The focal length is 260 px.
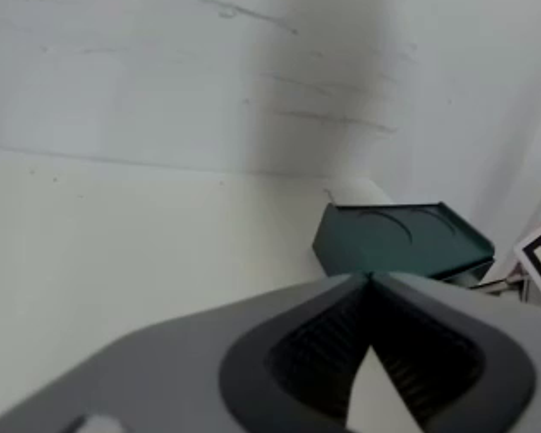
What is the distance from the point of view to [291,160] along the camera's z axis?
1.734 feet

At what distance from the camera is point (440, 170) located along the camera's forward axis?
673 millimetres

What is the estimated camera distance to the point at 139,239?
0.349 metres

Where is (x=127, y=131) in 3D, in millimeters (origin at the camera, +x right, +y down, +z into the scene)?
(-245, -128, 423)

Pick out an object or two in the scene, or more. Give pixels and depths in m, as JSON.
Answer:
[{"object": "box", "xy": [399, 237], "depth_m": 0.325}]

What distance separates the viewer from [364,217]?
1.126 feet

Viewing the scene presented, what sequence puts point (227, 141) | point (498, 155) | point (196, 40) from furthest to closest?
point (498, 155), point (227, 141), point (196, 40)

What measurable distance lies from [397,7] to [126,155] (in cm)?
57.8

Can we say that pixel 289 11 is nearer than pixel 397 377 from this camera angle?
No

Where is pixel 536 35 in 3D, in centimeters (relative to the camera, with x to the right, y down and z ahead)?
(86.5, -58.4, 41.8)

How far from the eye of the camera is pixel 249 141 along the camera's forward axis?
484mm

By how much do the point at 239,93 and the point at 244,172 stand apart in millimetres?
157

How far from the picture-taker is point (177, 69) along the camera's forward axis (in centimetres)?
37.9

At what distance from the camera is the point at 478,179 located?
2.512 ft

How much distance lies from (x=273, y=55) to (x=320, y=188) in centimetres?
27.9

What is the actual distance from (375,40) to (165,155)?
1.476ft

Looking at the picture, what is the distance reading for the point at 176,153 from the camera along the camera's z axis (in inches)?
18.38

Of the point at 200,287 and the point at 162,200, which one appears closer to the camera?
the point at 200,287
